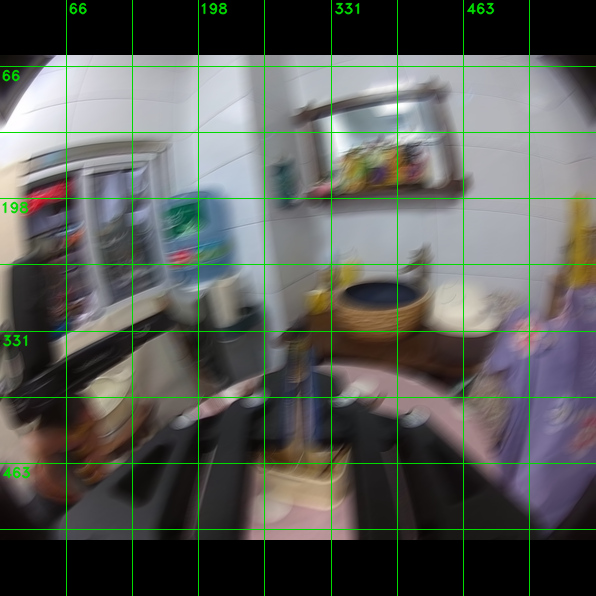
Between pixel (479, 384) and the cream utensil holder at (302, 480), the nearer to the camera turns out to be the cream utensil holder at (302, 480).
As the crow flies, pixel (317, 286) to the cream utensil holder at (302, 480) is 40.6 inches.
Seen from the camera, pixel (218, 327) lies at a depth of 35.0 inches.
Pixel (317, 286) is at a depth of 48.1 inches.
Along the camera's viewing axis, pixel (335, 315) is 42.1 inches out.
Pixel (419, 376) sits 25.7 inches from the camera.
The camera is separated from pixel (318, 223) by 46.1 inches.
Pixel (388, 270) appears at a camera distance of 41.6 inches.
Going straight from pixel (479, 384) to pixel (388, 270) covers 27.1 inches.
